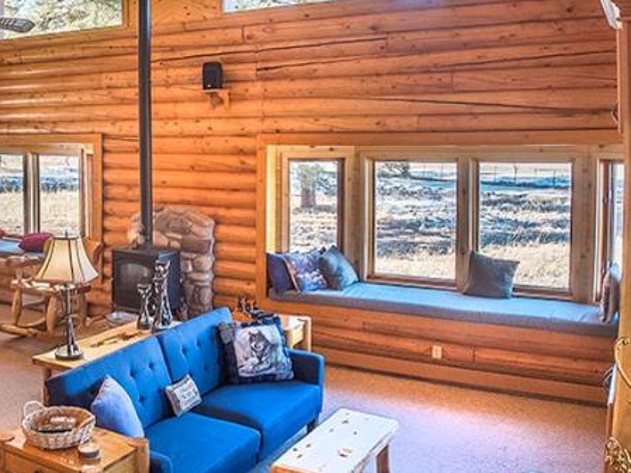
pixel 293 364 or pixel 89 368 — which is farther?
pixel 293 364

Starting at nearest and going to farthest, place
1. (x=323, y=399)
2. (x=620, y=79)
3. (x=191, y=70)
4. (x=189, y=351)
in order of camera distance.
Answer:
(x=620, y=79) < (x=189, y=351) < (x=323, y=399) < (x=191, y=70)

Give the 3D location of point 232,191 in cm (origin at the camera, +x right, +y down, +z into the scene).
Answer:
(-84, -45, 759)

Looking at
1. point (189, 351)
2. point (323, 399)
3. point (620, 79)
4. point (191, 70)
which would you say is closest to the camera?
point (620, 79)

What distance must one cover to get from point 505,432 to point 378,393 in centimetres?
102

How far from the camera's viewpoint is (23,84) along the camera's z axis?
8495mm

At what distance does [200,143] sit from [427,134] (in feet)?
7.29

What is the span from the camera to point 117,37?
25.6 feet

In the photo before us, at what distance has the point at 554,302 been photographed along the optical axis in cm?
687

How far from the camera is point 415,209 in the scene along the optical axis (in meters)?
7.24

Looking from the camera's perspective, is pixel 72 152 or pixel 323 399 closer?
pixel 323 399

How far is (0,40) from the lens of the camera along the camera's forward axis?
8.47 meters

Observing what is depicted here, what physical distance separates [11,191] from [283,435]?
225 inches

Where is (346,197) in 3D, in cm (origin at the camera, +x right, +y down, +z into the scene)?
(23, -38, 737)

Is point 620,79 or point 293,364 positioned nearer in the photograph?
point 620,79

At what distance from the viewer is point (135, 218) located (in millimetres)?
7816

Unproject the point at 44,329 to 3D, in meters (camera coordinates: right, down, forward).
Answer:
(-2.58, 0.89, 7.10)

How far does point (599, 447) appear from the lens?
579 cm

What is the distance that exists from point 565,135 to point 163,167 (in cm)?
370

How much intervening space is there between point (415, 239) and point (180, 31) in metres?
2.99

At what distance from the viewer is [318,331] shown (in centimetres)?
719

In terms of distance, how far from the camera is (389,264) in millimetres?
7397

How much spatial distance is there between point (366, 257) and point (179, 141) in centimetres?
215
